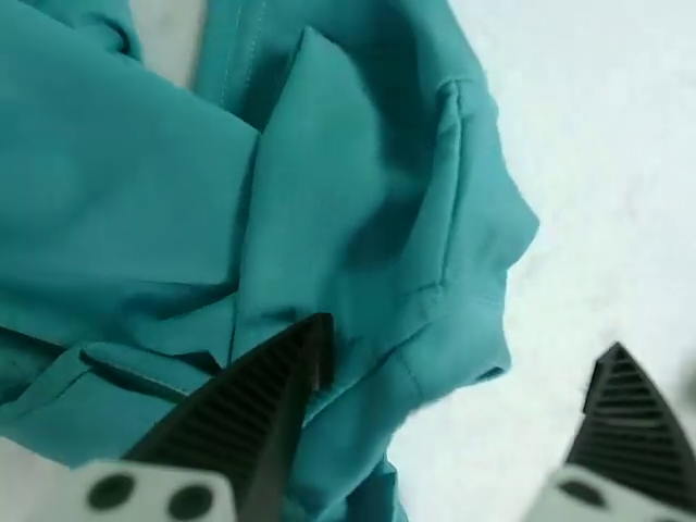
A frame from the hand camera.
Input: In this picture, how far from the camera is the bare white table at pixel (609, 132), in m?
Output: 0.158 m
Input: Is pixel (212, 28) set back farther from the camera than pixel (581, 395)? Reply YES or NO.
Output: NO
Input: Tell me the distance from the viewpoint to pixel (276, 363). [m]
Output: 0.111 m
